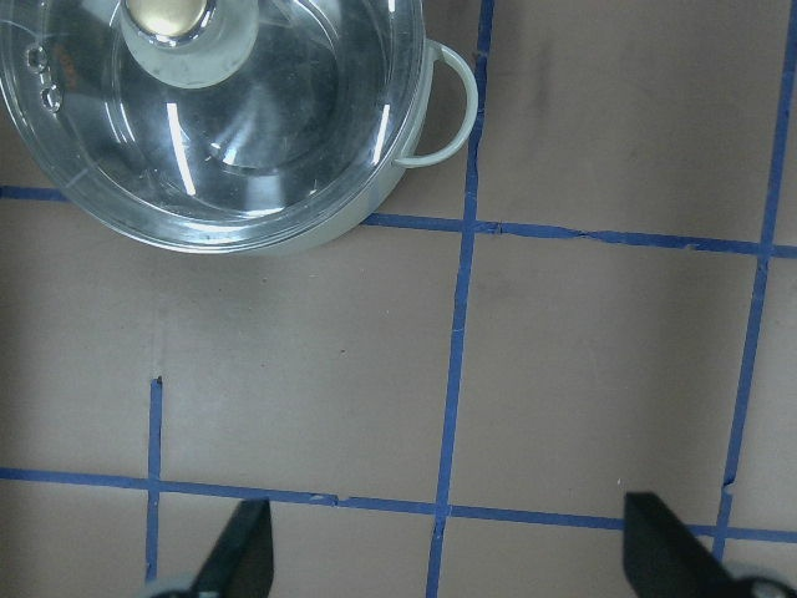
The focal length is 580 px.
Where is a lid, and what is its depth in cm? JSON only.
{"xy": [208, 125], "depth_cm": 39.0}
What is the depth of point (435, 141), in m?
0.455
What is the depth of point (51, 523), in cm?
50.0
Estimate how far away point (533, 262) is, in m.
0.465
